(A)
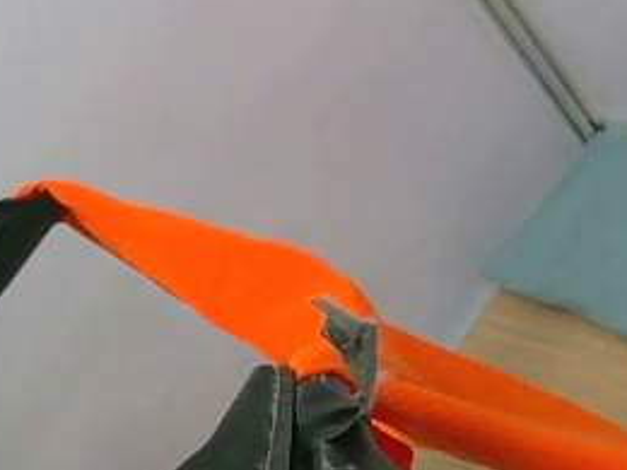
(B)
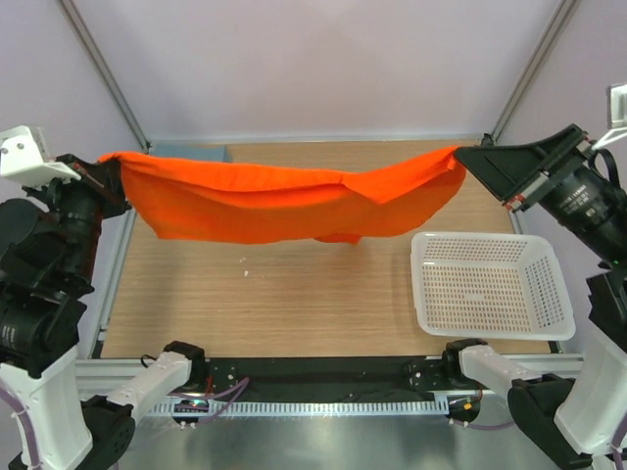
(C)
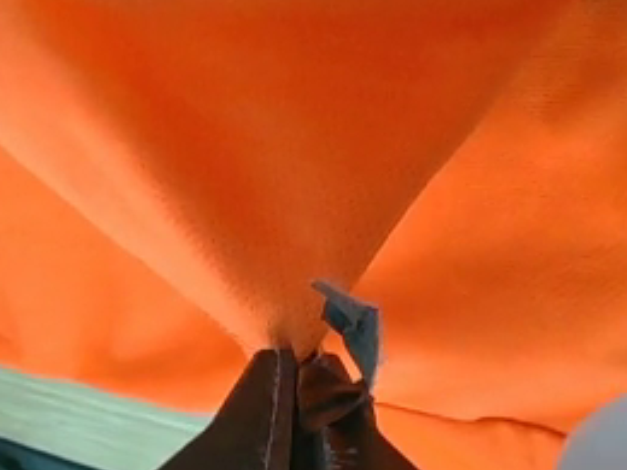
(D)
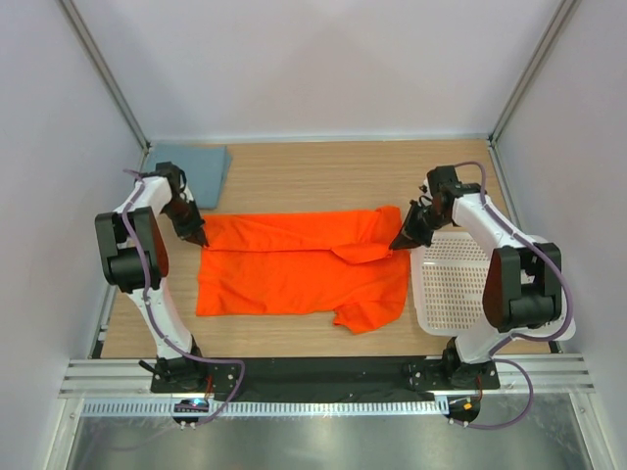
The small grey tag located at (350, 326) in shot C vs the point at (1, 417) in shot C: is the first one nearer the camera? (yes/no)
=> yes
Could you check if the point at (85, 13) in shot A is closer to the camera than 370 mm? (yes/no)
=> no
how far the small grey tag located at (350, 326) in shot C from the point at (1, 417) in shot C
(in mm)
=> around 443 mm
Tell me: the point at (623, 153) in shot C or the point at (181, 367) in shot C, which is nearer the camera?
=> the point at (623, 153) in shot C
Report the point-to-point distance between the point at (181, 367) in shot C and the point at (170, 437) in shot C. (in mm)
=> around 95 mm
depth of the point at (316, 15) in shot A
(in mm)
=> around 1020 mm
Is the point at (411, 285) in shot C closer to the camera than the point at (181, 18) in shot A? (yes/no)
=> yes
